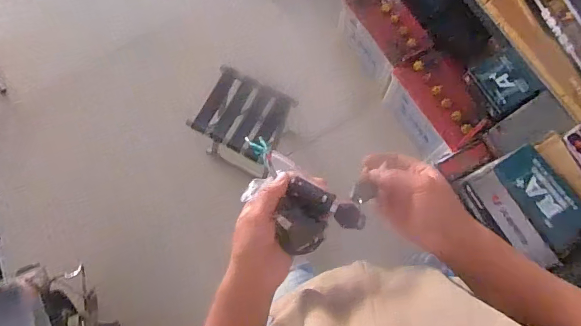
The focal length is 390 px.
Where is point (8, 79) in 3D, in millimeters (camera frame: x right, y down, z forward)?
(-1190, -346, 1695)

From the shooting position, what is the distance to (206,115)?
128.1 centimetres

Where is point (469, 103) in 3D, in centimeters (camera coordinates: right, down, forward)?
(60.8, -19.9, 133.2)

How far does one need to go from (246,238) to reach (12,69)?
178.0cm

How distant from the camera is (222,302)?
391 millimetres

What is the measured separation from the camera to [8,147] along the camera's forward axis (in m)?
1.50

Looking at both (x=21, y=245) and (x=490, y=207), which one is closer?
(x=490, y=207)

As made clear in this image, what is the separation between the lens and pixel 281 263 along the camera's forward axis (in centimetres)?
42.0

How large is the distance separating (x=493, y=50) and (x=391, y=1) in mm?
402

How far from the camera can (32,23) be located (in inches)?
68.58

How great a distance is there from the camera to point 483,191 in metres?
1.07

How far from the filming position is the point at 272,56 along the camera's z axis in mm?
2354

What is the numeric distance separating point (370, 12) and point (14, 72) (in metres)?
1.49

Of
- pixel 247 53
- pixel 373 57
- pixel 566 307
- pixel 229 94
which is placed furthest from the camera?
pixel 247 53

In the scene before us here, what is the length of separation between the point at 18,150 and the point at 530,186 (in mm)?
1750

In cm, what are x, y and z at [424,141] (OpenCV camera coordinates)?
(49.6, -7.5, 143.7)

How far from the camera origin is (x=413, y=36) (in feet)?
4.74

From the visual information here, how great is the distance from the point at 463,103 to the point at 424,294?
1118 millimetres

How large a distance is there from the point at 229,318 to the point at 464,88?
48.97 inches

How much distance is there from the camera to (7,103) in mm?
1612

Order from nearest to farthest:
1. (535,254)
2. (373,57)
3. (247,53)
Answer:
(535,254), (373,57), (247,53)

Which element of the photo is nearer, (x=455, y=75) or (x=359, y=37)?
(x=455, y=75)

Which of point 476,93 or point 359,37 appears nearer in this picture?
point 476,93
